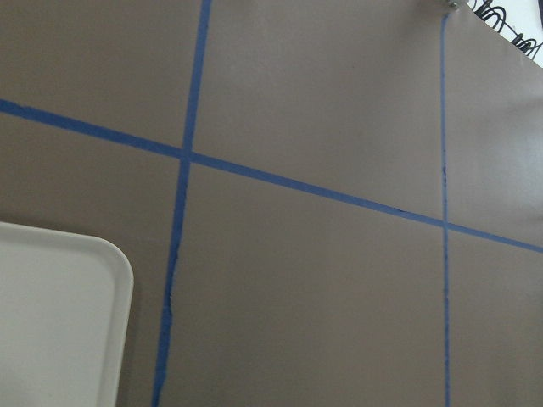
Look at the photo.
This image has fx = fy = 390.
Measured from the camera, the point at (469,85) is 66cm away.
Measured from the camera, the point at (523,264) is 69cm away.
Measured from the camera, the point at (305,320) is 42cm away.
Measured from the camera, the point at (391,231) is 51cm away.
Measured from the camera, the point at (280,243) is 41cm away.
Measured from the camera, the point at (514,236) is 68cm away.
